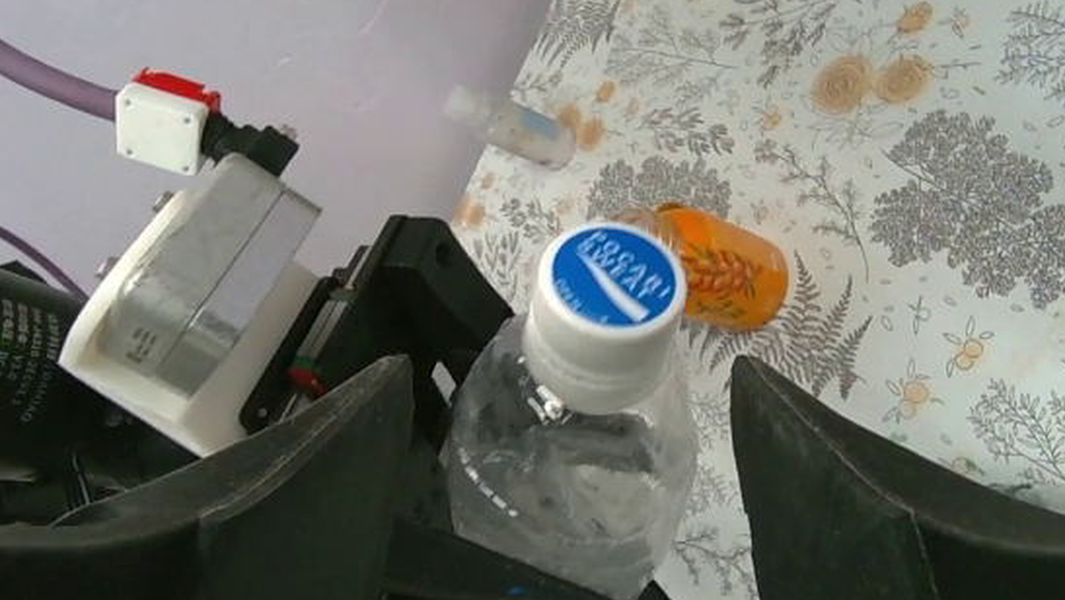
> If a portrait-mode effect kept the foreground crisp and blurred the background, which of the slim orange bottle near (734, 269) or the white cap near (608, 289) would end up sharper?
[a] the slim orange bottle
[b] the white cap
b
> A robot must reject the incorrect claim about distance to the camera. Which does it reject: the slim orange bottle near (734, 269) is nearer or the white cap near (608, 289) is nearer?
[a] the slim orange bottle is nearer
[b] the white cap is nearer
a
